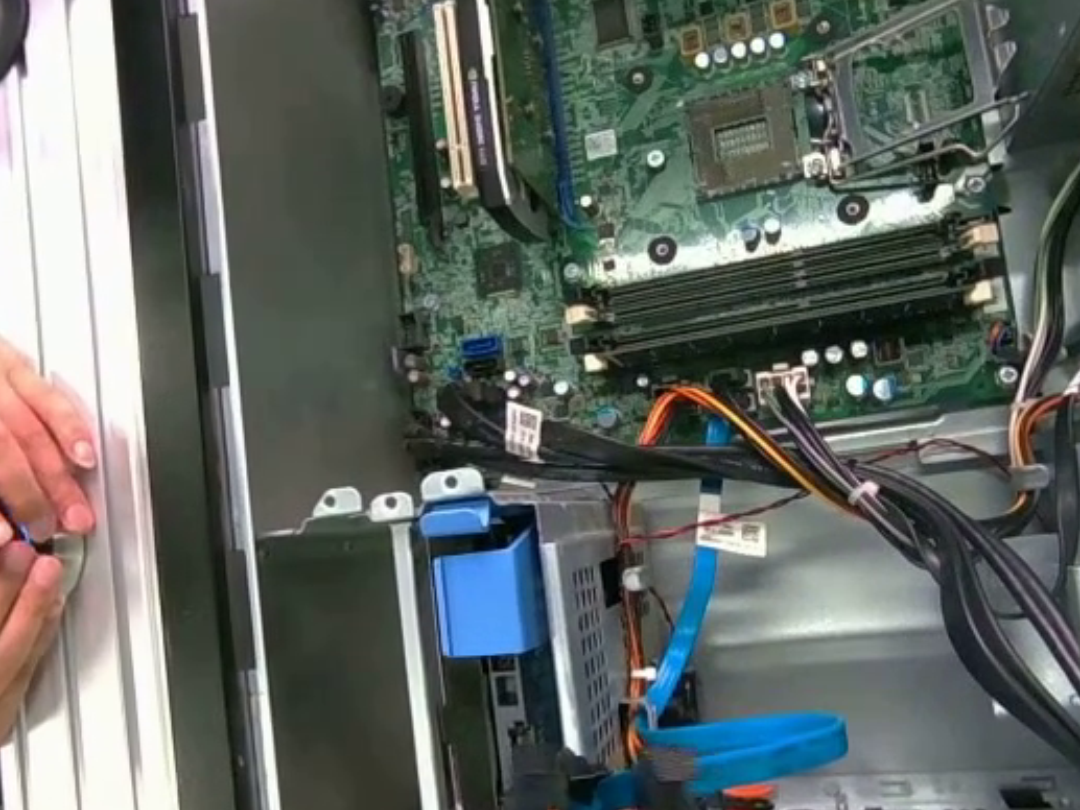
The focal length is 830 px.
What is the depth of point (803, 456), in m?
0.274
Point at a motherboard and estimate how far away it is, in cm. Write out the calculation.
Location: (679, 168)
Edges: (393, 202), (996, 178)
Size in the image = √((996 − 393)² + (202 − 178)²) = 603 px
True size ≈ 25.0 cm
Depth = focal length × true size ÷ size in the image = 830 × 25.0 ÷ 603 = 34.4 cm
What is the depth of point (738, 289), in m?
0.325
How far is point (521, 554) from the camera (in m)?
0.214
